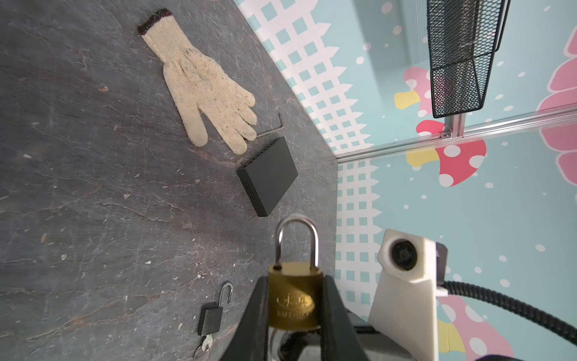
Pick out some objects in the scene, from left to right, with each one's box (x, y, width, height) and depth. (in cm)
- white work glove: [139, 9, 118, 145]; 30.9 cm
- small black padlock: [198, 282, 35, 54]; 27.9 cm
- black box: [237, 137, 61, 80]; 40.2 cm

